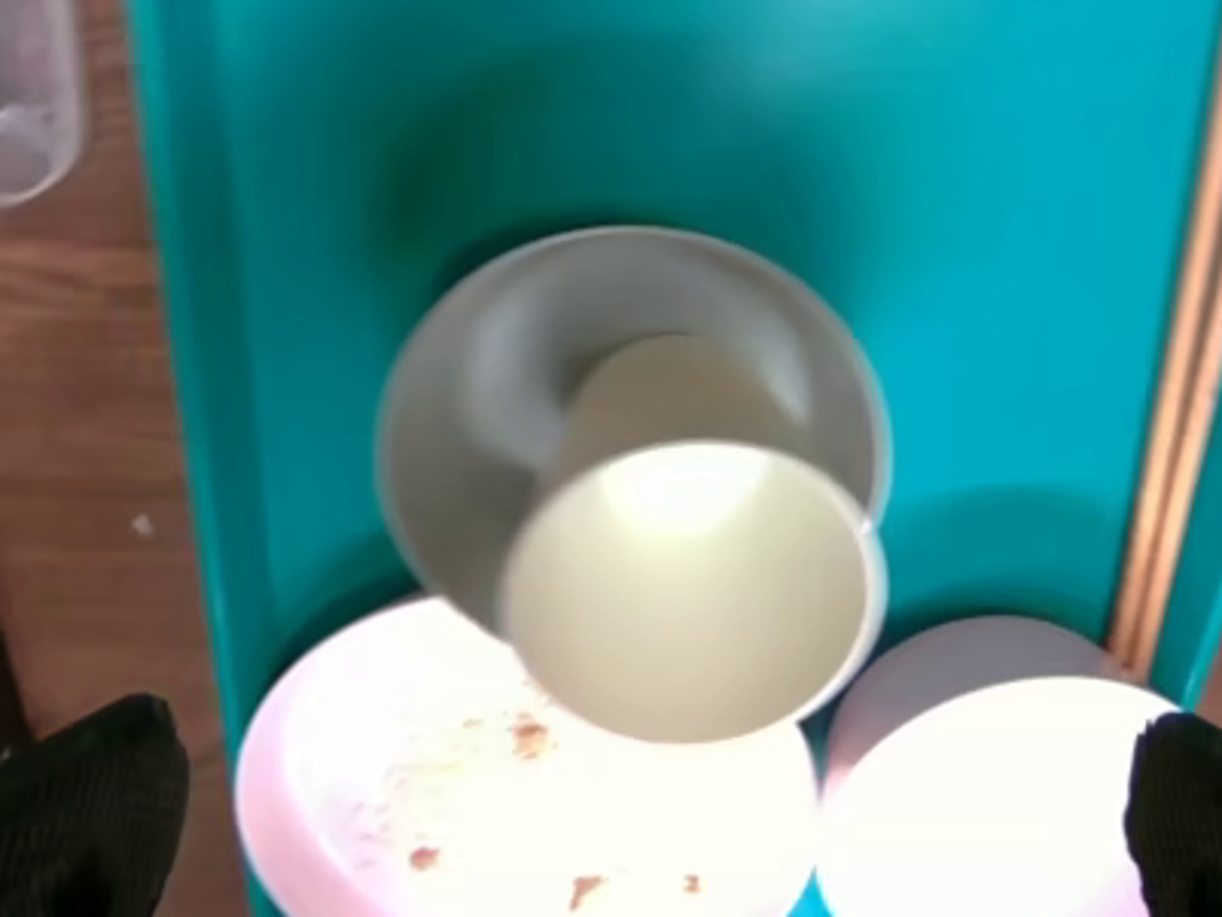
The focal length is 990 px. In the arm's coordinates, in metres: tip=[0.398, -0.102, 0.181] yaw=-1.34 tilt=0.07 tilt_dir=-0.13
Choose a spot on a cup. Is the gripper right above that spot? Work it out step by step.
Cup: pixel (696, 571)
Going straight down, the gripper lands at: (643, 293)
Gap right in the picture ≈ 0.011 m
Gap up in the picture ≈ -0.041 m
Picture right, in the arm's axes = (cos(yaw), sin(yaw)) = (cos(-1.34), sin(-1.34)) = (0.229, -0.973)
Picture up, in the arm's axes = (-sin(yaw), cos(yaw)) = (0.973, 0.229)
Move = gap right × picture right + gap up × picture up = 0.011 × (0.229, -0.973) + (-0.041) × (0.973, 0.229) = (-0.037, -0.020) m
New position = tip + move = (0.398, -0.102) + (-0.037, -0.020) = (0.361, -0.122) m
Length of the move = √((-0.037)² + (-0.020)²) = 0.042 m
Lined up (within 0.02 m)? 0.042 ≥ 0.02, so no
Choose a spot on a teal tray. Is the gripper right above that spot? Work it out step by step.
Teal tray: pixel (845, 59)
Going straight down, the gripper lands at: (643, 293)
Gap right in the picture ≈ 0.049 m
Gap up in the picture ≈ 0.053 m
Picture right, in the arm's axes = (cos(yaw), sin(yaw)) = (cos(-1.34), sin(-1.34)) = (0.229, -0.973)
Picture up, in the arm's axes = (-sin(yaw), cos(yaw)) = (0.973, 0.229)
Move = gap right × picture right + gap up × picture up = 0.049 × (0.229, -0.973) + 0.053 × (0.973, 0.229) = (0.063, -0.036) m
New position = tip + move = (0.398, -0.102) + (0.063, -0.036) = (0.461, -0.138) m
Length of the move = √(0.063² + (-0.036)²) = 0.073 m
Lined up (within 0.02 m)? 0.073 ≥ 0.02, so no
